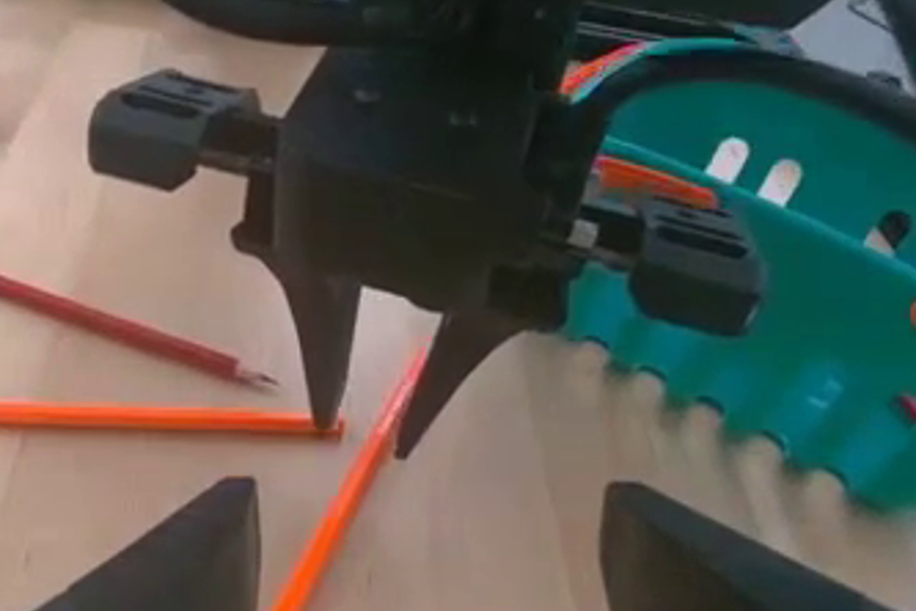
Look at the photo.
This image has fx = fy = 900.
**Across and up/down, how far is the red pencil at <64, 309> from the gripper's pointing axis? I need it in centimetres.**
The alignment correction needed for the red pencil at <64, 309> in the gripper frame is 11.7 centimeters to the left and 3.6 centimeters down.

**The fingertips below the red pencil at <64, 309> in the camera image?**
Yes.

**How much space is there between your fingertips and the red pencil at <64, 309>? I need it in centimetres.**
Straight-line range from the fingertips to the red pencil at <64, 309>: 26.9 centimeters.

